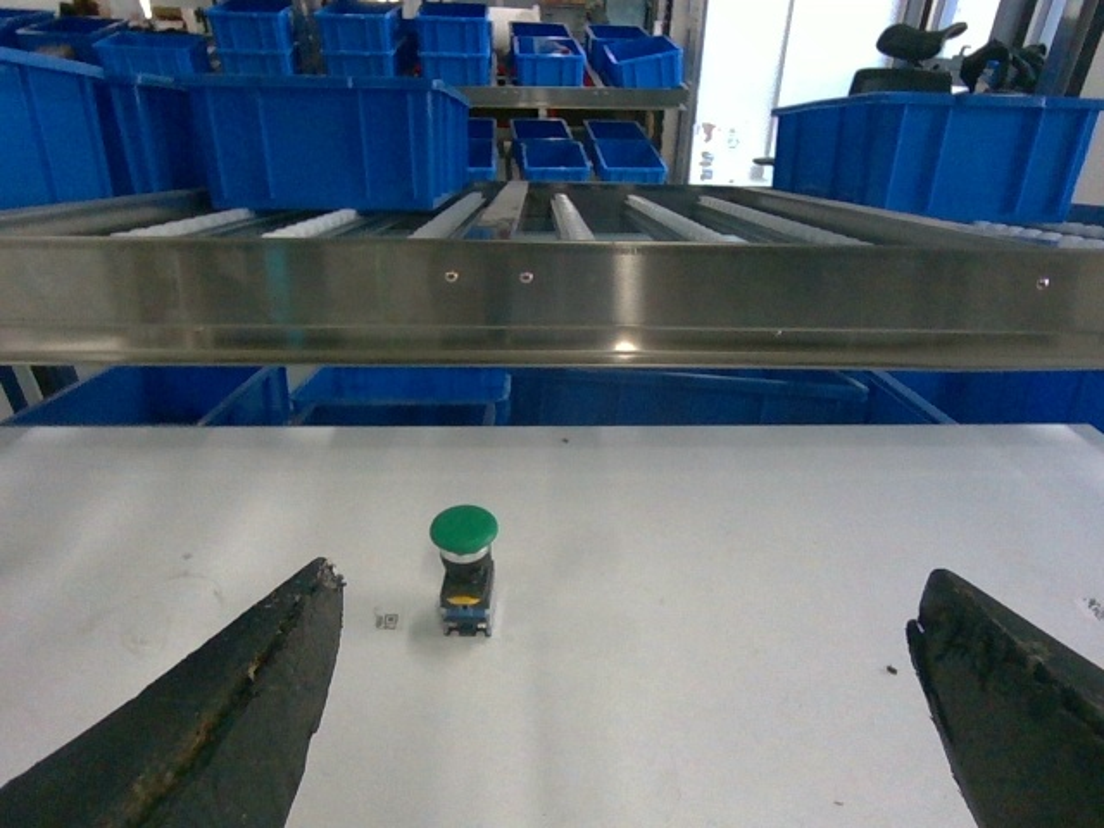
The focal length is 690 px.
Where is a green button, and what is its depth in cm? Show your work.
Location: (461, 530)
Opposite edges: (430, 530), (497, 530)
Apparent span = 497 - 430 = 67 px
Real span ≈ 3.7 cm
Distance from the camera = focal length * real span / apparent span = 690 * 3.7 / 67 = 38.1 cm
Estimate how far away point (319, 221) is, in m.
0.834
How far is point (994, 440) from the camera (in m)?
0.635
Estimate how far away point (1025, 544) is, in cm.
50.6
